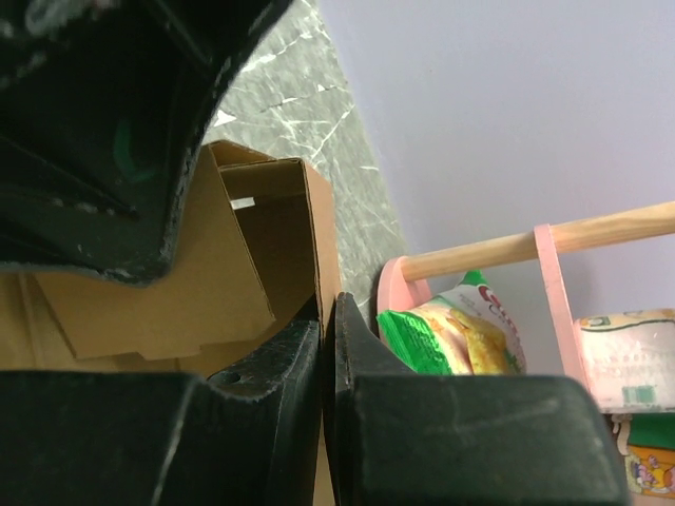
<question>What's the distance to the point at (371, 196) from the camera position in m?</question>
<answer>around 0.540 meters</answer>
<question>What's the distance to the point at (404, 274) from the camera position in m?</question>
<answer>around 0.493 meters</answer>
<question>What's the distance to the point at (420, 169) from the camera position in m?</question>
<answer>around 0.587 meters</answer>
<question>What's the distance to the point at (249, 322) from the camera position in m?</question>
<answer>around 0.142 meters</answer>
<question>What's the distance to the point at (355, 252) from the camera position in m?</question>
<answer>around 0.459 meters</answer>
